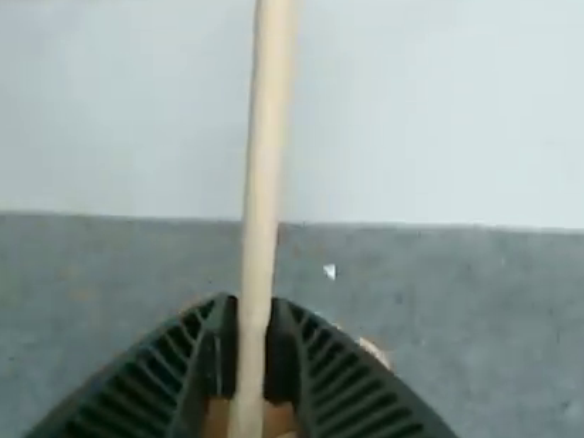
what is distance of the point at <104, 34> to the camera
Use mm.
414mm

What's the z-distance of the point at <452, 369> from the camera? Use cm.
38.3cm

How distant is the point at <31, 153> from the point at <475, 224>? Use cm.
35.1cm

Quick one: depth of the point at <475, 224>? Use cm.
45.5cm

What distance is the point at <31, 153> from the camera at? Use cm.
51.6cm

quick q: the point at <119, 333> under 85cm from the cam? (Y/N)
Y

